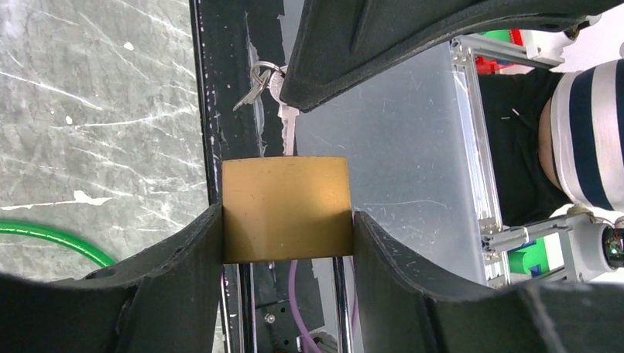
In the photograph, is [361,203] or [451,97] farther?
[451,97]

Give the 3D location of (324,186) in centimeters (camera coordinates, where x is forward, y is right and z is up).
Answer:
(13.7, 0.5, -0.4)

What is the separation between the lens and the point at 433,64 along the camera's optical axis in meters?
0.65

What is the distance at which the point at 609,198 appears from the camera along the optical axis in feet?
2.54

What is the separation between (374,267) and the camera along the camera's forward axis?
0.326 ft

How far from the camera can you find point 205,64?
0.42 m

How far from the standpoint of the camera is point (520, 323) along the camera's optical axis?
3.8 cm

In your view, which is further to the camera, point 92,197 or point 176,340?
point 92,197

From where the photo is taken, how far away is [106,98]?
35.9 centimetres

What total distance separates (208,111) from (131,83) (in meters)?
0.09

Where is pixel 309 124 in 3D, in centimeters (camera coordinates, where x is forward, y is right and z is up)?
(48.3, -0.4, 7.5)

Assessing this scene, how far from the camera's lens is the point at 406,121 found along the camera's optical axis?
58.9 centimetres

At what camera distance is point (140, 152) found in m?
0.37

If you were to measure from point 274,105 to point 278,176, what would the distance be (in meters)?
0.34

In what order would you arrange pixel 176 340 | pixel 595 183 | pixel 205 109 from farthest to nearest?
pixel 595 183 → pixel 205 109 → pixel 176 340

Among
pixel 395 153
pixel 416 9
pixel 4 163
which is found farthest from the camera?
pixel 395 153

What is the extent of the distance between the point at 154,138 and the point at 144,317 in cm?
35.4

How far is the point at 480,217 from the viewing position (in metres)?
0.67

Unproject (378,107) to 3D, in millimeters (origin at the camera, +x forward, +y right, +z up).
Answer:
(559, 111, 114)

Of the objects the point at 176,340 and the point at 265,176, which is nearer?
the point at 176,340

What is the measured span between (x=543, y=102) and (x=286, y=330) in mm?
876

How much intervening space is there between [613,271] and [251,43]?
0.89 m

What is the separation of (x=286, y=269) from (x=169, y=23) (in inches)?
13.36
